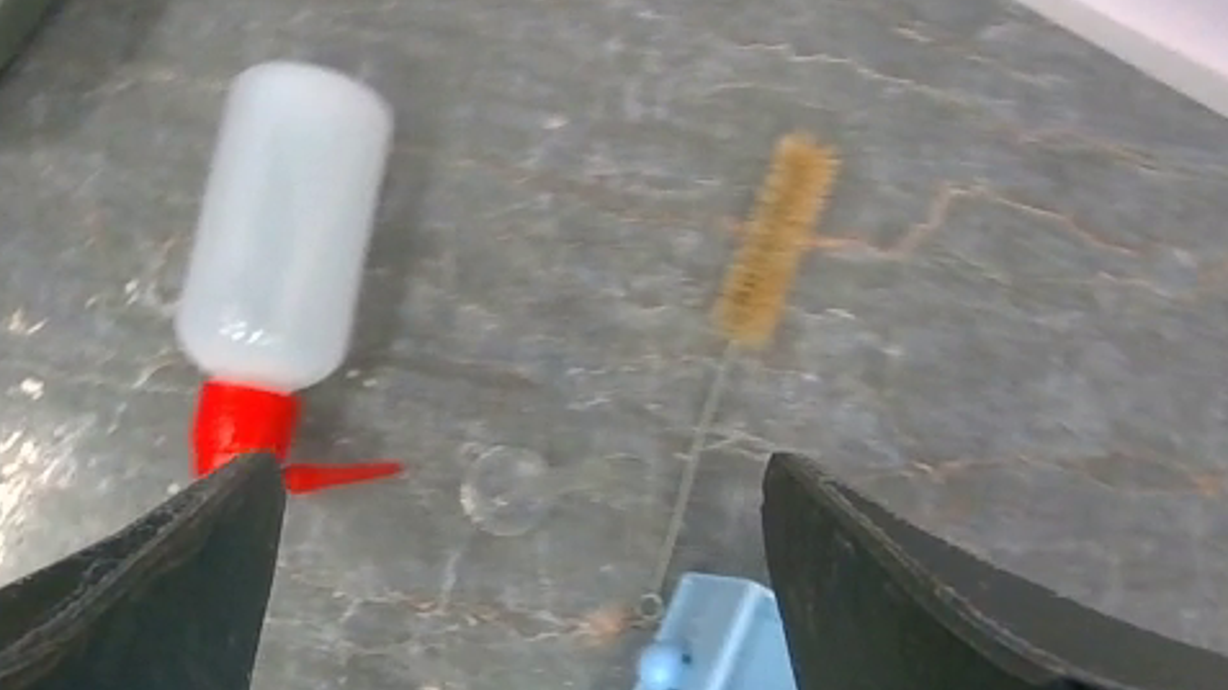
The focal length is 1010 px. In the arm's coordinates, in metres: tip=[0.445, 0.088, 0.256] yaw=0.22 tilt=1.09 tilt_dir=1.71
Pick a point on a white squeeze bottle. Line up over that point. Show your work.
White squeeze bottle: at (276, 258)
Where the gripper would land: (432, 522)
Offset right in the image ≈ -0.057 m
Offset up in the image ≈ 0.085 m
Image right, in the arm's axes = (cos(yaw), sin(yaw)) = (cos(0.22), sin(0.22)) = (0.976, 0.218)
Image up, in the arm's axes = (-sin(yaw), cos(yaw)) = (-0.218, 0.976)
Move = offset right * image right + offset up * image up = -0.057 * (0.976, 0.218) + 0.085 * (-0.218, 0.976) = (-0.074, 0.071) m
Goal = tip + move = (0.445, 0.088) + (-0.074, 0.071) = (0.371, 0.159) m
Distance to move = sqrt((-0.074)^2 + 0.071^2) = 0.103 m
Lined up already (within 0.02 m)? 0.103 >= 0.02, so no
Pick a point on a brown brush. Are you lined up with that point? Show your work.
Brown brush: at (804, 168)
Where the gripper would land: (432, 522)
Offset right in the image ≈ 0.152 m
Offset up in the image ≈ 0.145 m
Image right, in the arm's axes = (cos(yaw), sin(yaw)) = (cos(0.22), sin(0.22)) = (0.976, 0.218)
Image up, in the arm's axes = (-sin(yaw), cos(yaw)) = (-0.218, 0.976)
Move = offset right * image right + offset up * image up = 0.152 * (0.976, 0.218) + 0.145 * (-0.218, 0.976) = (0.117, 0.175) m
Goal = tip + move = (0.445, 0.088) + (0.117, 0.175) = (0.562, 0.263) m
Distance to move = sqrt(0.117^2 + 0.175^2) = 0.211 m
Lined up (within 0.02 m)? 0.211 >= 0.02, so no
